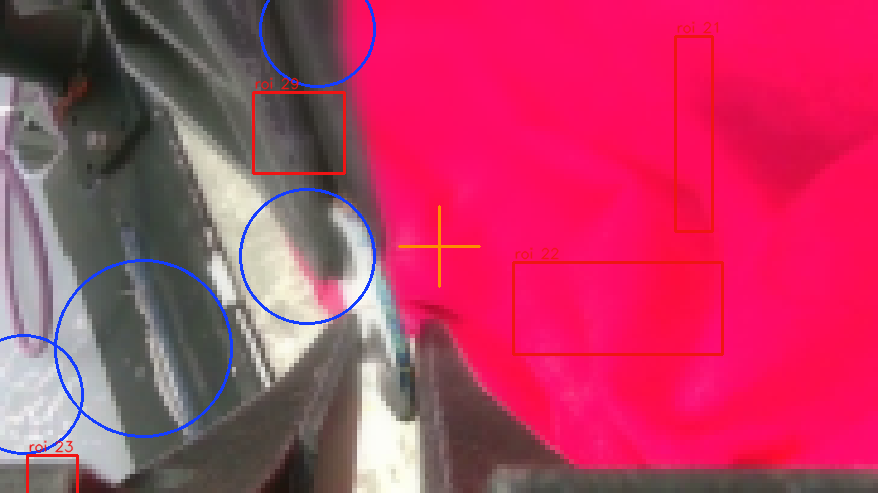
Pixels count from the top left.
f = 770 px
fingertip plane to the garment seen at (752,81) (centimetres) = 12.0
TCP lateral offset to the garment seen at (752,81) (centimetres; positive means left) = -11.5
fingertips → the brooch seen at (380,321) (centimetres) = 1.3
